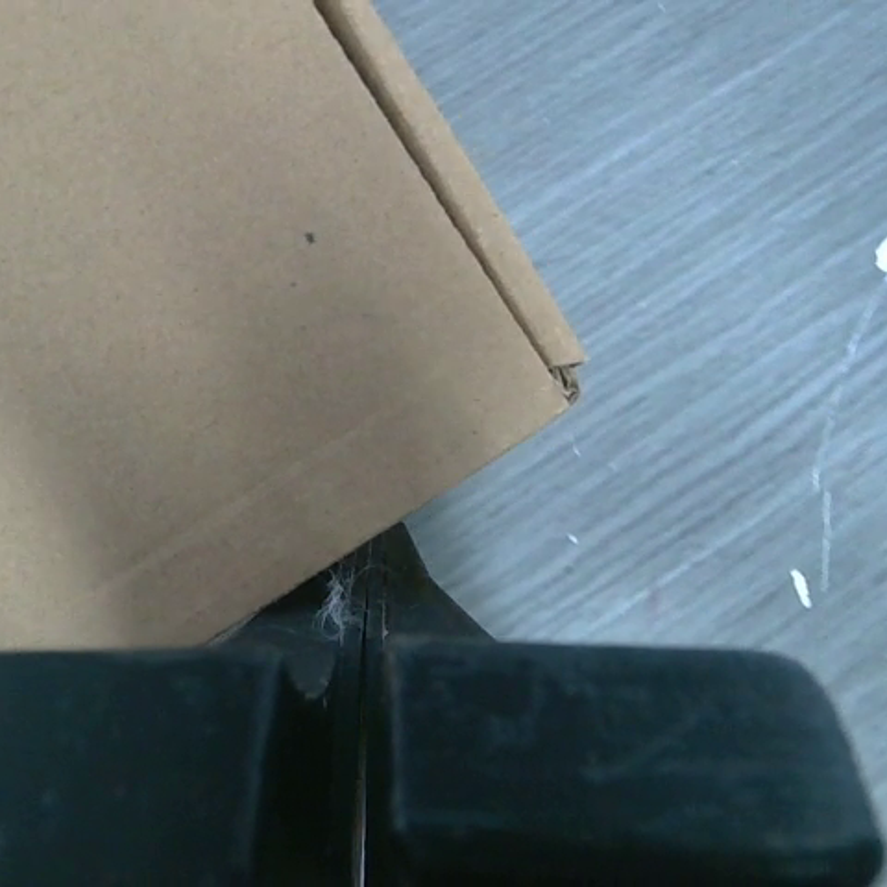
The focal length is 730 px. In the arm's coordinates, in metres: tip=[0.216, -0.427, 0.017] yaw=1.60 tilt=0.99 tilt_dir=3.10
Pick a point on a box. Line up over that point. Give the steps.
Box: pixel (161, 300)
Going straight down, the gripper lands at: (359, 529)
Offset right in the picture: about -0.035 m
Offset up in the picture: about 0.034 m
Picture right, in the arm's axes = (cos(yaw), sin(yaw)) = (cos(1.60), sin(1.60)) = (-0.029, 1.000)
Picture up, in the arm's axes = (-sin(yaw), cos(yaw)) = (-1.000, -0.029)
Move = offset right * picture right + offset up * picture up = -0.035 * (-0.029, 1.000) + 0.034 * (-1.000, -0.029) = (-0.033, -0.036) m
New position = tip + move = (0.216, -0.427) + (-0.033, -0.036) = (0.183, -0.463) m
Length of the move = sqrt((-0.033)^2 + (-0.036)^2) = 0.049 m
Lined up to begin with (within 0.02 m)? 0.049 >= 0.02, so no
